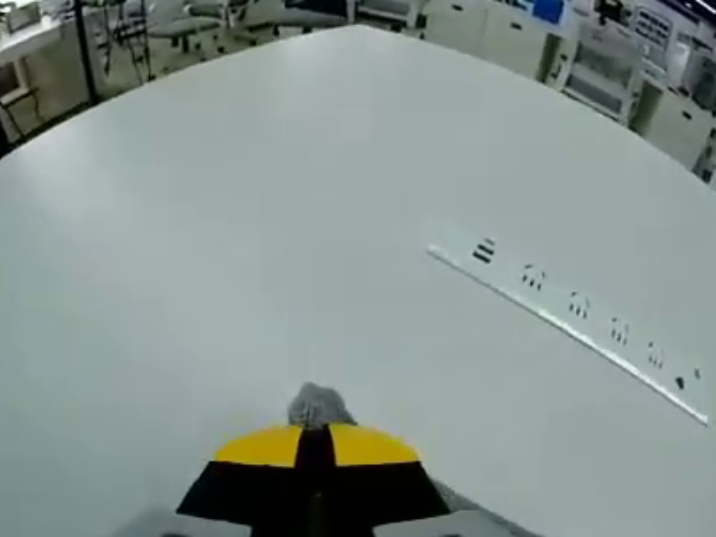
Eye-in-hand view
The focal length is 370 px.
measured depth of the recessed socket strip at x=586, y=332: 227 mm
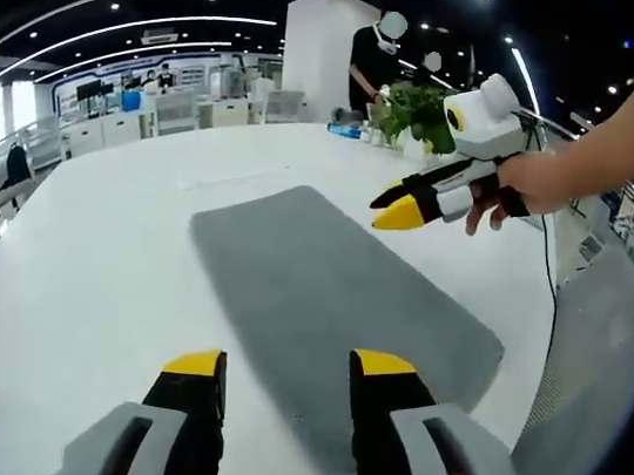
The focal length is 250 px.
measured depth of the table at x=83, y=258: 215 mm
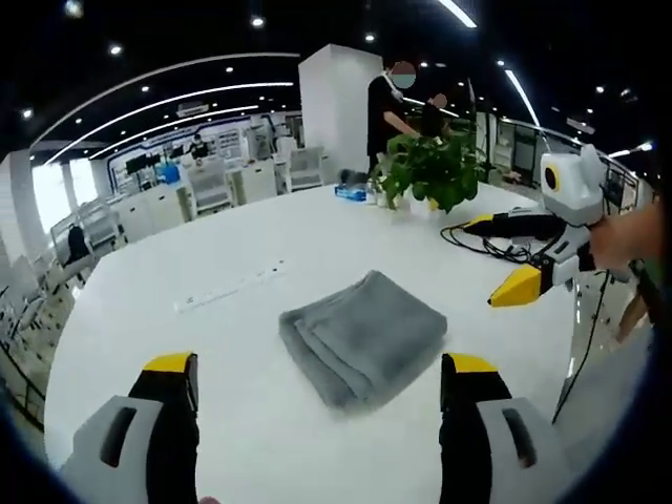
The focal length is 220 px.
measured depth of point x=488, y=192: 1114 mm
